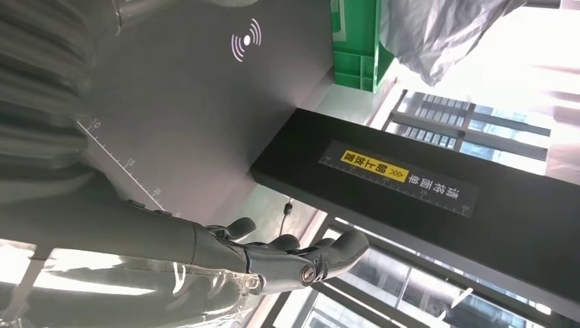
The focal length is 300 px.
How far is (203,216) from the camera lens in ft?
1.16
